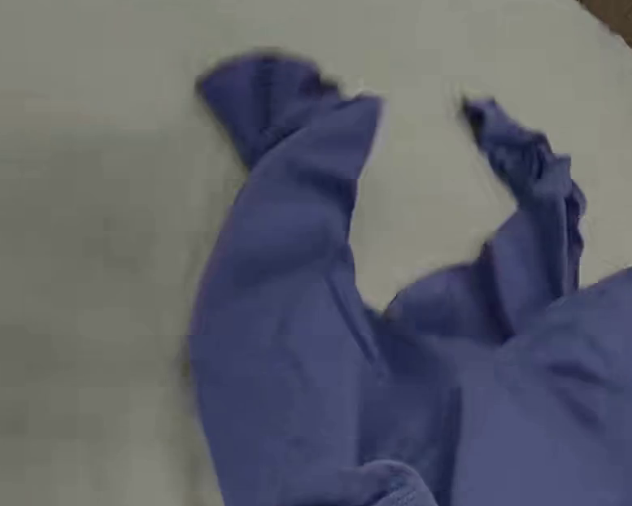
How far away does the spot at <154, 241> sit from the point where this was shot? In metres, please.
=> Roughly 0.252 m.
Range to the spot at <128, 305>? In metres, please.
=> About 0.229 m from the camera.
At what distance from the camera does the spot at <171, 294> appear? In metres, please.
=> 0.242 m.
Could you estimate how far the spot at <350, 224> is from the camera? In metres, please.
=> 0.314 m, roughly.
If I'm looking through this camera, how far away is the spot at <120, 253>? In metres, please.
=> I'd say 0.241 m.
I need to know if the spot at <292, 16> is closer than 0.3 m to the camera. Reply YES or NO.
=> NO
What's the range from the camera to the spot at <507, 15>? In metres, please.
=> I'd estimate 0.668 m.
